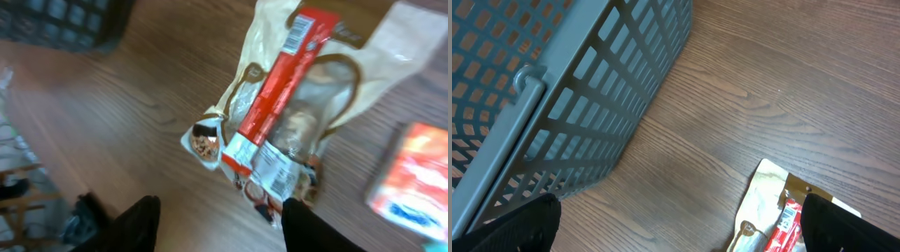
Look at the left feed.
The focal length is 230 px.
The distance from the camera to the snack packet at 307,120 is 198 mm.
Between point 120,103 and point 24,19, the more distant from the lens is point 120,103.
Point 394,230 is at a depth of 190 mm.
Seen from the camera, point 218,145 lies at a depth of 240 mm.
